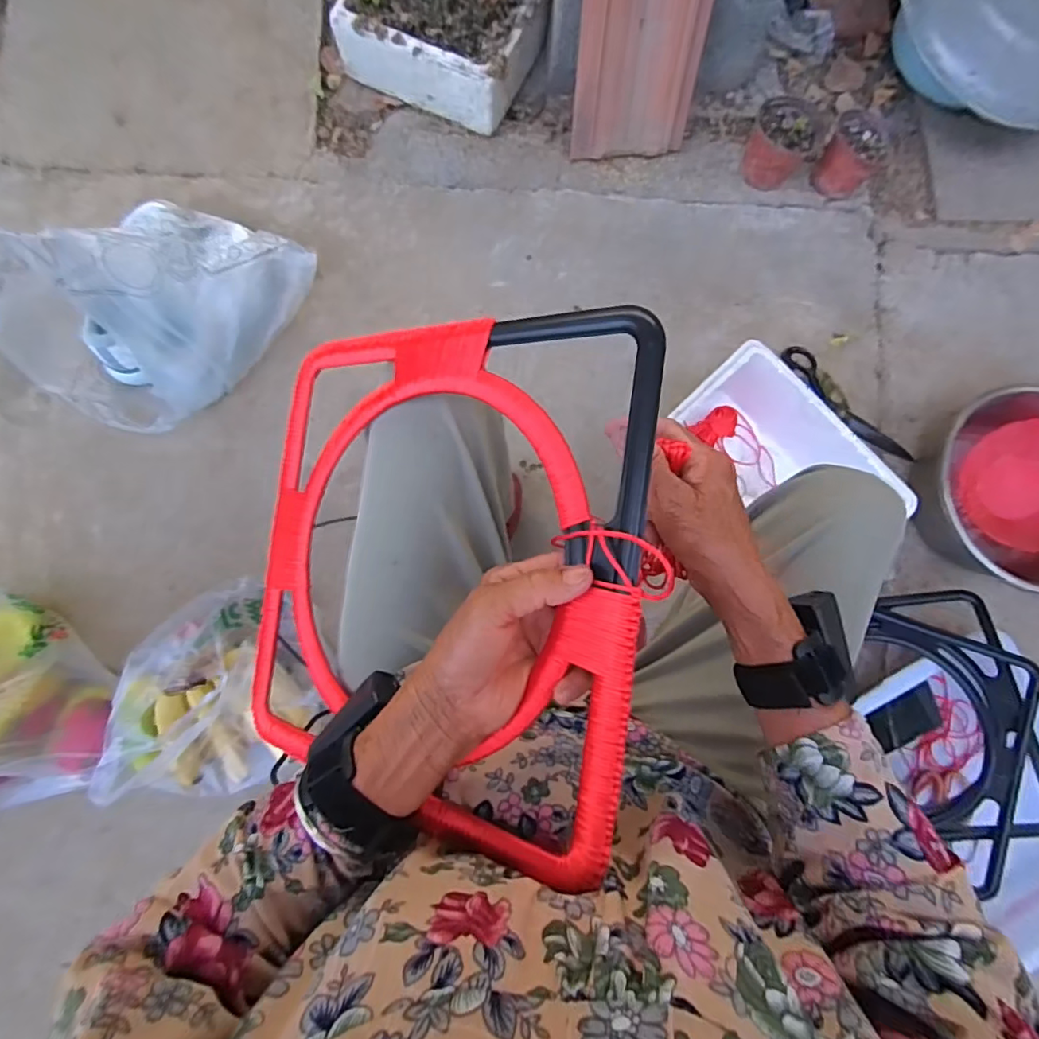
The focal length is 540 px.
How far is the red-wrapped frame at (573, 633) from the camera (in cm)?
37.9
